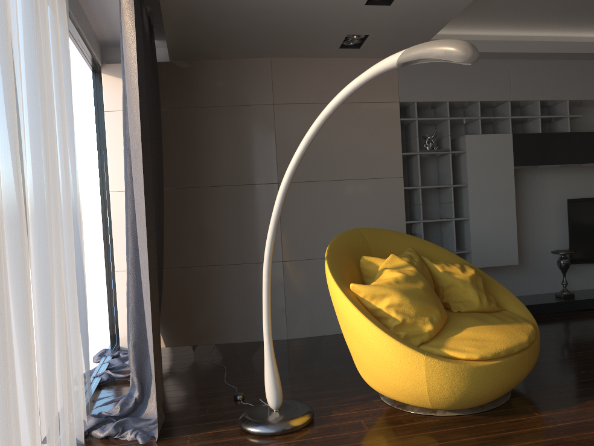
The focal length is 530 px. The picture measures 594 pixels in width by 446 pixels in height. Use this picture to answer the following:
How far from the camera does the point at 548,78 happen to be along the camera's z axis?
5001mm

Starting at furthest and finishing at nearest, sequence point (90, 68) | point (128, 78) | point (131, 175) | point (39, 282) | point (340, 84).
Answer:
1. point (340, 84)
2. point (90, 68)
3. point (131, 175)
4. point (128, 78)
5. point (39, 282)

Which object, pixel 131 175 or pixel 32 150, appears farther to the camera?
pixel 131 175

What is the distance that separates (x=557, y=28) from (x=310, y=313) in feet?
11.4

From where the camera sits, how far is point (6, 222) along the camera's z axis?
195 centimetres

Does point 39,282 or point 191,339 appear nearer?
point 39,282

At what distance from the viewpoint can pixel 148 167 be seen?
311 centimetres

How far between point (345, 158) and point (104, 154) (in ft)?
7.03

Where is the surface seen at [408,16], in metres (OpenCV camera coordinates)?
(0.80, -1.49, 3.76)

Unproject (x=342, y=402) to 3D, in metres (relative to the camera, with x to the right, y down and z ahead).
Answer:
(0.27, 1.06, 3.13)

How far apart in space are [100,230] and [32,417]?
262 centimetres

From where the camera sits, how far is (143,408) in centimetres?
317

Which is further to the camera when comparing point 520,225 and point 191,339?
point 520,225

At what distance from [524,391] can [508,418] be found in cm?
43

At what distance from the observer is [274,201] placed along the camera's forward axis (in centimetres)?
476

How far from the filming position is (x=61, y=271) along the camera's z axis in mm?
2562

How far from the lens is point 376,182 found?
484cm

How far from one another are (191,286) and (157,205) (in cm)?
104

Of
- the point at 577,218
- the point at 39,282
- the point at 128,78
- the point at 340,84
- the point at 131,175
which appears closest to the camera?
the point at 39,282

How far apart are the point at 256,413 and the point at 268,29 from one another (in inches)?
106

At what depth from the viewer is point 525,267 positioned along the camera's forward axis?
541cm

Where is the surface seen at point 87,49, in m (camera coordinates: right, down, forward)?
(-1.58, -1.33, 4.26)

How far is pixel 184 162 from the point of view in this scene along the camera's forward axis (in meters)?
4.80
